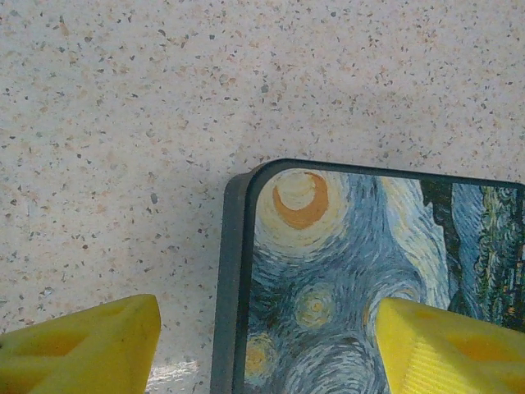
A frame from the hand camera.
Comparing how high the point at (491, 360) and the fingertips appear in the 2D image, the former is lower.
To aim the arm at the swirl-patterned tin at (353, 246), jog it 1.2 in right and 0.2 in up.
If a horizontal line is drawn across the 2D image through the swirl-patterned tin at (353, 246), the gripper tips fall below it.
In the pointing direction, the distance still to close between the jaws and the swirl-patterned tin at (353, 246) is 1.0 in.
